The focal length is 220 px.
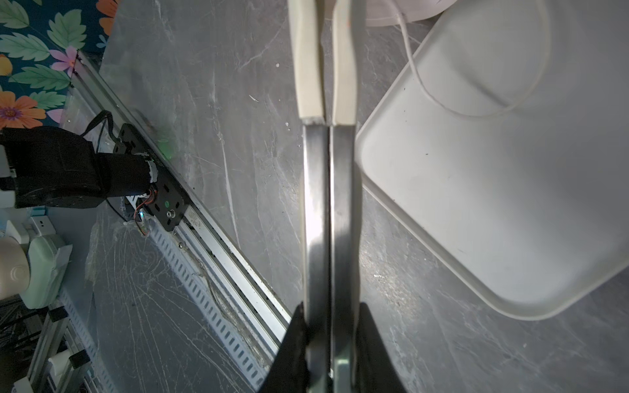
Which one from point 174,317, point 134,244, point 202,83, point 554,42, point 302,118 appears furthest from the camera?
point 134,244

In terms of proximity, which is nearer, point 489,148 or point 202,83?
point 489,148

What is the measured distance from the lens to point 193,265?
353 mm

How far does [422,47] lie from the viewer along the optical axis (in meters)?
0.203

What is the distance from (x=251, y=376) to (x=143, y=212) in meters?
0.310

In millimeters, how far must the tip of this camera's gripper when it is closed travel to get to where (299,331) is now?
23

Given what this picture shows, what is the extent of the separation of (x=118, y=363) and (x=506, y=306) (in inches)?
27.17

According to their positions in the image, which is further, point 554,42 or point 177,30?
point 177,30

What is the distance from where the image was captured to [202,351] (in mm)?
355

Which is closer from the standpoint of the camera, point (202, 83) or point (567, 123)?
point (567, 123)

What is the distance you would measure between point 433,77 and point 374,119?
6.3cm

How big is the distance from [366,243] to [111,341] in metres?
0.595

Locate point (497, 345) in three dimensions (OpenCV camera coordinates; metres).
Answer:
(0.157, 0.138, 0.207)

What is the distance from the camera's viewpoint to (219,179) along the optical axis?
329 millimetres

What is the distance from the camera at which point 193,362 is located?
364mm

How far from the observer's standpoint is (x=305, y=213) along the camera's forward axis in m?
0.069

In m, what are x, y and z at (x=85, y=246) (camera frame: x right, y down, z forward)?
(-0.529, 0.115, 0.476)

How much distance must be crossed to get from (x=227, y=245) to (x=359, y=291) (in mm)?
305

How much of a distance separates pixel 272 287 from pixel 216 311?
0.116 m

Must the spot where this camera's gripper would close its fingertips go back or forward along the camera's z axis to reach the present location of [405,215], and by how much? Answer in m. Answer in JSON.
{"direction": "forward", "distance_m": 0.132}

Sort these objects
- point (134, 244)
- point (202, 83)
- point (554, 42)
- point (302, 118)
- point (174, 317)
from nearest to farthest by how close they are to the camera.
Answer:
1. point (302, 118)
2. point (554, 42)
3. point (202, 83)
4. point (174, 317)
5. point (134, 244)

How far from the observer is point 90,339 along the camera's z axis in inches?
19.51

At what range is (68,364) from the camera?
488 mm

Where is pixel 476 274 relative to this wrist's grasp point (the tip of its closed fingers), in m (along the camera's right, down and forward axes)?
(0.139, 0.024, 0.113)

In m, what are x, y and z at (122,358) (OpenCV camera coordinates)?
(-0.423, 0.321, 0.448)

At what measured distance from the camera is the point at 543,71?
0.587 ft

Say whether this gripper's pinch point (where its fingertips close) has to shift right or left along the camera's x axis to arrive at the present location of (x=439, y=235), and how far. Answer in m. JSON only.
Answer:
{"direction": "right", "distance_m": 0.109}
